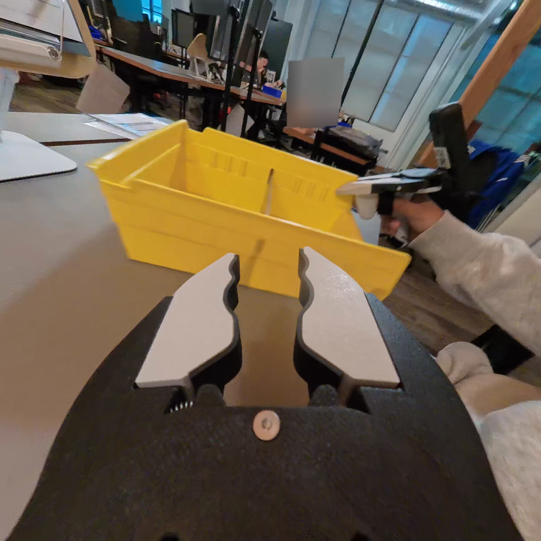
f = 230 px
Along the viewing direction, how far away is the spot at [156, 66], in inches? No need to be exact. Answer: Approx. 79 inches.
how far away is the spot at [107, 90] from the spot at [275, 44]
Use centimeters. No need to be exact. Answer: Approx. 438 centimeters.
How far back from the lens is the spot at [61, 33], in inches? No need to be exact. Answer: Approx. 11 inches.
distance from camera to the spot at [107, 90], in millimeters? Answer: Approx. 2028 millimeters.
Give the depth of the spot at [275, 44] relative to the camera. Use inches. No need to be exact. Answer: Approx. 185 inches.
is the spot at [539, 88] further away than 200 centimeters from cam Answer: Yes.
